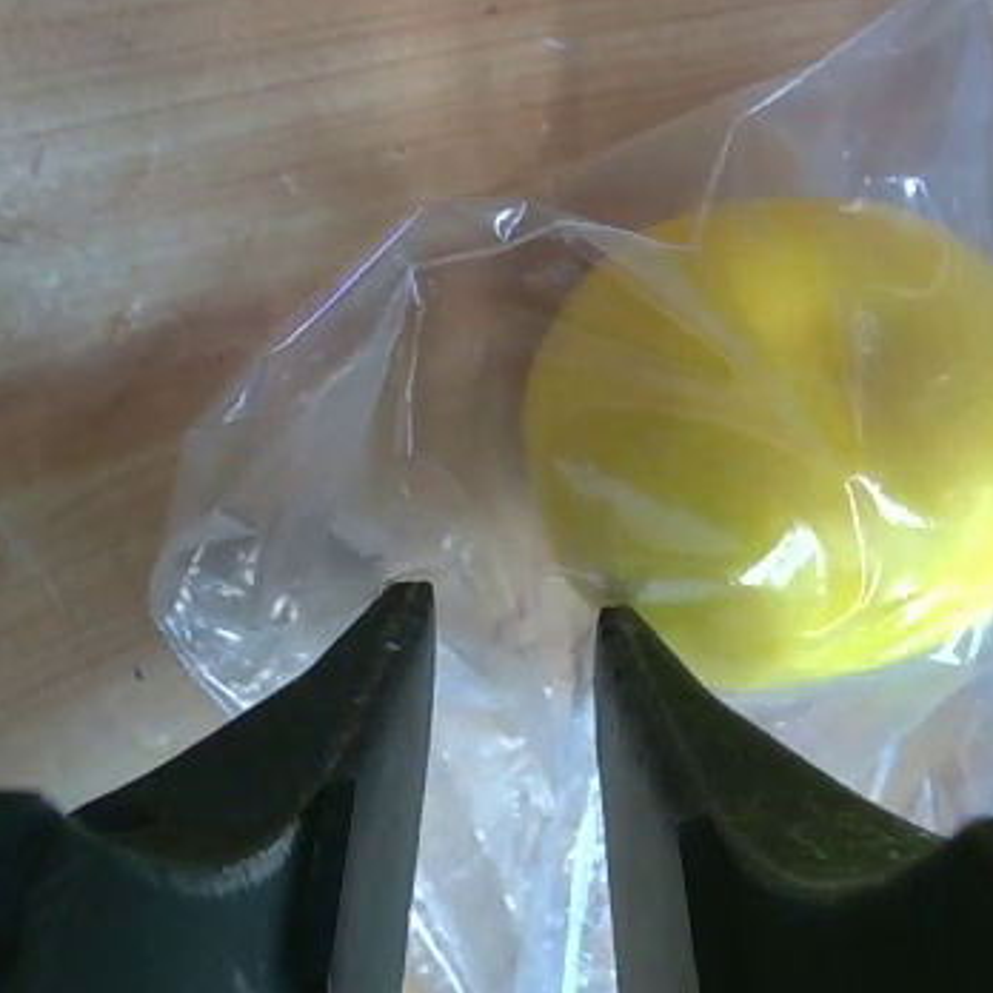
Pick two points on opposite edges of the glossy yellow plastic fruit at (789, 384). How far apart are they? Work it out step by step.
True size ≈ 6.5 cm
Edge pixels: (744, 203), (860, 668)
Size in the image = √((860 − 744)² + (668 − 203)²) = 479 px
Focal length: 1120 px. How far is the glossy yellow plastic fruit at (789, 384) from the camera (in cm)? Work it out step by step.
Distance from the camera = focal length × true size / size in the image = 1120 × 6.5 / 479 = 15.2 cm
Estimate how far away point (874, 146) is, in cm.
22.2
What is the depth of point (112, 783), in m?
0.148
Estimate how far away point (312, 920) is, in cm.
6.8
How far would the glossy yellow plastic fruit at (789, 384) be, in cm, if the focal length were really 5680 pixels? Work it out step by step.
Distance from the camera = focal length × true size / size in the image = 5680 × 6.5 / 479 = 77.1 cm
